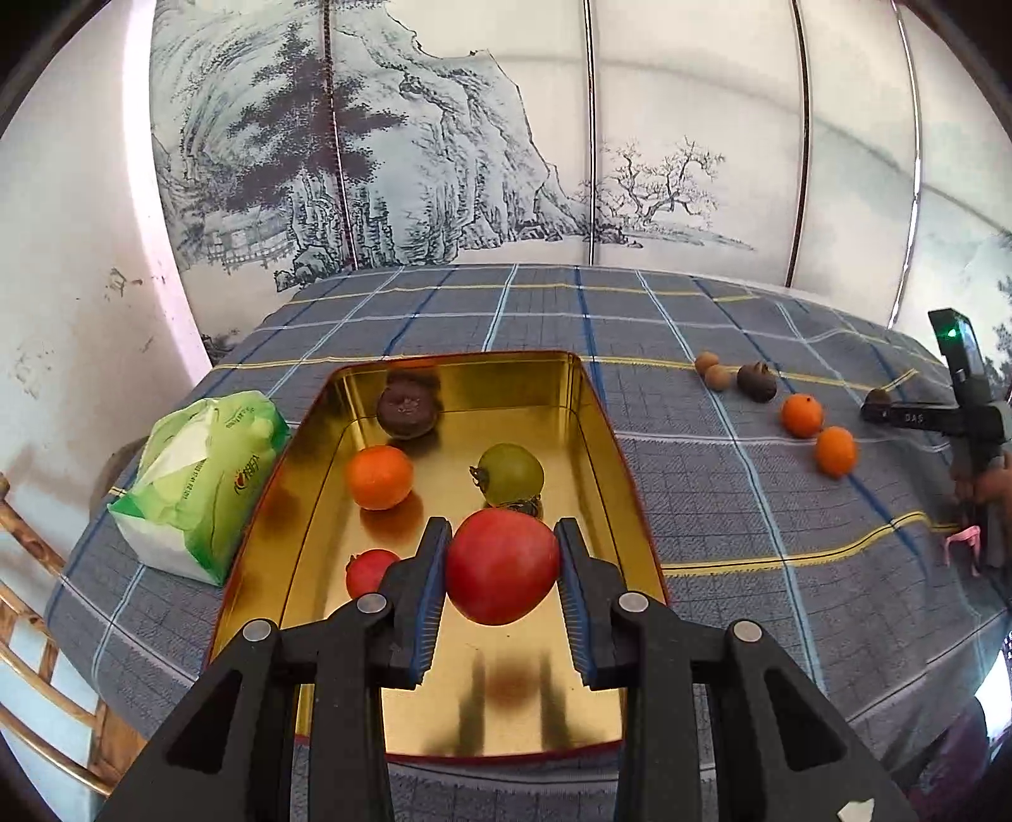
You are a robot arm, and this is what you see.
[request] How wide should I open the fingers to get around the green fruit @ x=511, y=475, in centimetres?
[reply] 3.3 cm
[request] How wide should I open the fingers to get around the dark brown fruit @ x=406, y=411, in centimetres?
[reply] 4.3 cm
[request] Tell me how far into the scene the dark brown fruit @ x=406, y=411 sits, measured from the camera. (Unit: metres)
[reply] 0.256 m
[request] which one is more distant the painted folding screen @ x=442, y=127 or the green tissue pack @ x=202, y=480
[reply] the painted folding screen
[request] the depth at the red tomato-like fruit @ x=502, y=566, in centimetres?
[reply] 9.5 cm
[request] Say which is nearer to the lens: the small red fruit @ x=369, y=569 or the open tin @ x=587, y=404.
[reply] the small red fruit
